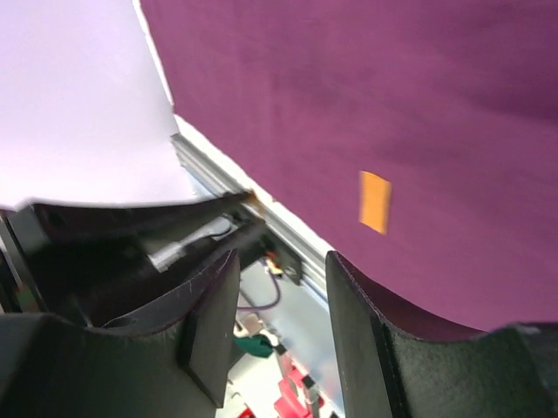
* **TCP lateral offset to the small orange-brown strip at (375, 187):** right: 7.1 cm
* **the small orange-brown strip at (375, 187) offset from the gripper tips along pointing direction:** 10.6 cm
